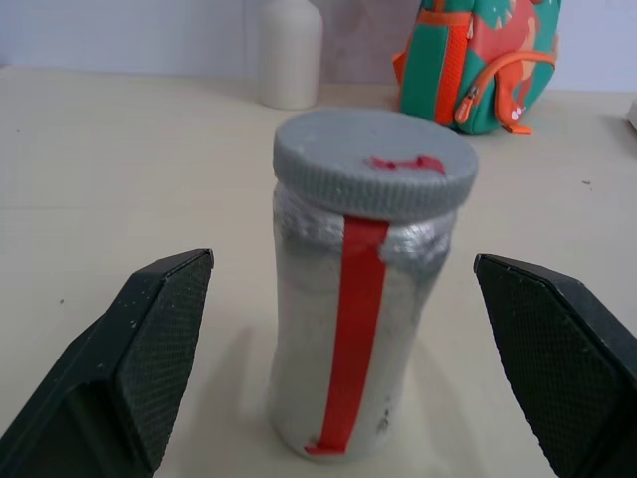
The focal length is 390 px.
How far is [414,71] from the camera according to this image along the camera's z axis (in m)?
0.40

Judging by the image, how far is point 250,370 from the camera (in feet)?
0.47

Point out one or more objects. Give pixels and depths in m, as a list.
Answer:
- jar (358, 330): 0.090 m

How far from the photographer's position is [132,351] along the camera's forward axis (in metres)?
0.06

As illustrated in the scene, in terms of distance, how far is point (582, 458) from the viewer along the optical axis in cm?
6.4

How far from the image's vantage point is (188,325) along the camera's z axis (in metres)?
0.09

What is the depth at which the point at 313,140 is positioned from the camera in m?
0.08

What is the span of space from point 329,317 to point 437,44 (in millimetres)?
371

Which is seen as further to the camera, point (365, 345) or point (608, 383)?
point (365, 345)

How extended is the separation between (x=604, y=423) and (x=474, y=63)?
1.279ft

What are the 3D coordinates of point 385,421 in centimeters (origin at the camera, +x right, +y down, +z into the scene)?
(2.1, 5.5, 11.9)

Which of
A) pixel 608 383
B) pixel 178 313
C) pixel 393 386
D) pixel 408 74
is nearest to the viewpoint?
pixel 608 383

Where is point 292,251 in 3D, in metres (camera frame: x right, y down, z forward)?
(-0.005, 0.002, 0.084)

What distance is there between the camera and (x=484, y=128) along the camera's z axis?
0.41 m

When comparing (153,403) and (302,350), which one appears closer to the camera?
(153,403)

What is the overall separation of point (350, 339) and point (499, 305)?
0.04m

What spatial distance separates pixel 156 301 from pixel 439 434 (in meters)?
0.11

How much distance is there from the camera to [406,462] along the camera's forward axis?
0.398 ft
